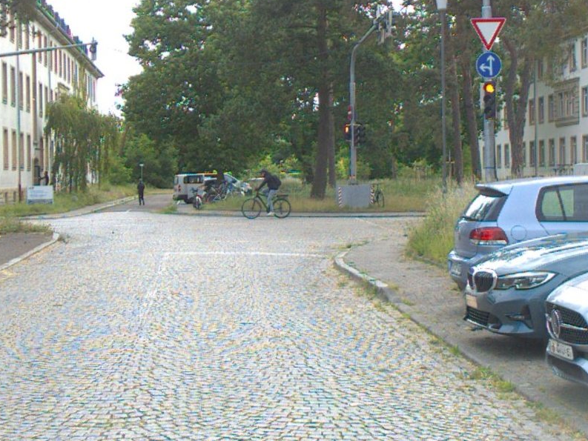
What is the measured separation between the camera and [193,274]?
63.5ft

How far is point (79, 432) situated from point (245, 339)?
4262mm

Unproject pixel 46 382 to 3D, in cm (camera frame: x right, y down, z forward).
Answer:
(-190, 119, 916)

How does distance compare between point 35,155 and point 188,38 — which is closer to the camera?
point 188,38

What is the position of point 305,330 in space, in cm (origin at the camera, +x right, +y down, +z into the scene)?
(12, 107, 1217)

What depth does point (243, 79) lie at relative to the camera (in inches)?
2171

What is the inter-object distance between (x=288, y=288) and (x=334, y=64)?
37.5 metres

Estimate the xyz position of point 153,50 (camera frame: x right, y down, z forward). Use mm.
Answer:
(-8651, -9972, 73423)

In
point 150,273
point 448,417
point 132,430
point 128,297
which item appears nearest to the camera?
point 132,430

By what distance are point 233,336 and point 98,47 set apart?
133ft

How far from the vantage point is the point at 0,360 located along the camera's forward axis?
1026 centimetres

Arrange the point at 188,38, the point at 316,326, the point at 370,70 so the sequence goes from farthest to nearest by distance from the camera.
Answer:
the point at 188,38 → the point at 370,70 → the point at 316,326

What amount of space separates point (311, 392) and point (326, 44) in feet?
165

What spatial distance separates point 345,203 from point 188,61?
2141cm

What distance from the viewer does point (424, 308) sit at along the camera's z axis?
14.3 meters

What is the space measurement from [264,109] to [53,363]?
44097mm

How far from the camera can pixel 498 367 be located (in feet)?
32.7

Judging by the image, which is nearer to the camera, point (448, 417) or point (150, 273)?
point (448, 417)

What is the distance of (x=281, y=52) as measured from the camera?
55407 mm

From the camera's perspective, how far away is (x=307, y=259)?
23.6 meters

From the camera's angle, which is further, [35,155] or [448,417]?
[35,155]

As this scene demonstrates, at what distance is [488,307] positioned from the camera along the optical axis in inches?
423

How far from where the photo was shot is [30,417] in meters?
7.83
